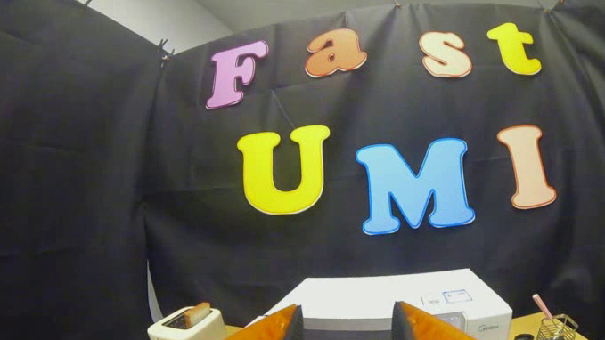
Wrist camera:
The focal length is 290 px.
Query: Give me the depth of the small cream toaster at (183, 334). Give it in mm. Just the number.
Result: 497
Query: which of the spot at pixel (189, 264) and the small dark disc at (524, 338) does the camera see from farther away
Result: spot at pixel (189, 264)
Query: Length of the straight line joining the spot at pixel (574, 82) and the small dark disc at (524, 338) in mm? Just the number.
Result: 994
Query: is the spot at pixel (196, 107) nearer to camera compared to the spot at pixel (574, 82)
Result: No
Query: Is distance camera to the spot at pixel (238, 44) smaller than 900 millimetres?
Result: No
